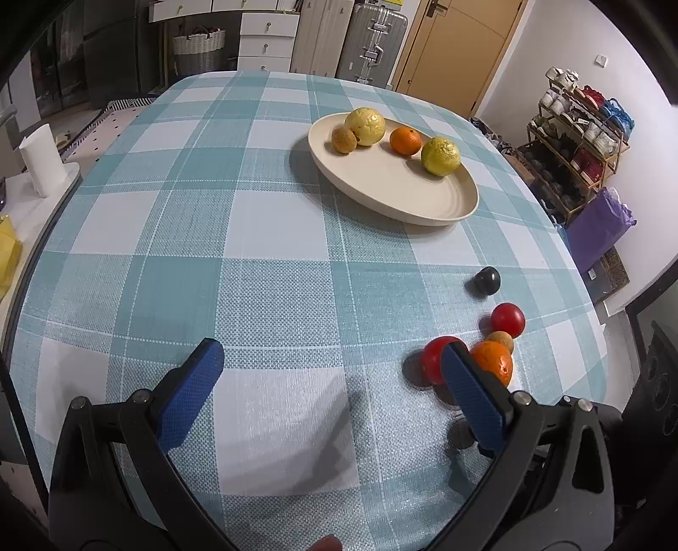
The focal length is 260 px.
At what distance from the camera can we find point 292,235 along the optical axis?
0.220 m

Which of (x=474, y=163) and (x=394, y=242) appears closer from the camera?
(x=394, y=242)

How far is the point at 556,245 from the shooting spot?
346 millimetres

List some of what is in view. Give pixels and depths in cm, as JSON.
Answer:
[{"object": "cream plate", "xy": [449, 203], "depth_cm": 29.6}, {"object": "checked tablecloth", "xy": [262, 262], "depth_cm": 19.8}]

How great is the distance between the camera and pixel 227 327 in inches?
6.43

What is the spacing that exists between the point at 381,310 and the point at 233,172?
203mm

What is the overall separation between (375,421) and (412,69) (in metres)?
2.757

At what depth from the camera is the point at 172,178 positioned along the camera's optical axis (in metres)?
0.229

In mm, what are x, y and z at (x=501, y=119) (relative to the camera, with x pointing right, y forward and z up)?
(1731, 1937, 1495)

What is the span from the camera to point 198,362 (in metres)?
0.086

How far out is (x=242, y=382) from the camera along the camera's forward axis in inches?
5.71

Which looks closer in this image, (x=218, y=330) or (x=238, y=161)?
(x=218, y=330)

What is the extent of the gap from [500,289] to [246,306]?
0.255 metres

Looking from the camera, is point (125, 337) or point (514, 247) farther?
point (514, 247)

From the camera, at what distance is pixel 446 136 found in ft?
1.482

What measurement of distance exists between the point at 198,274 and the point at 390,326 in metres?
0.151

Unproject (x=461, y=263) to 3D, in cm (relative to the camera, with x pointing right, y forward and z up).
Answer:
(13.3, 24.8, 0.2)

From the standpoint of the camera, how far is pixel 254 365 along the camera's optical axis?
0.503ft
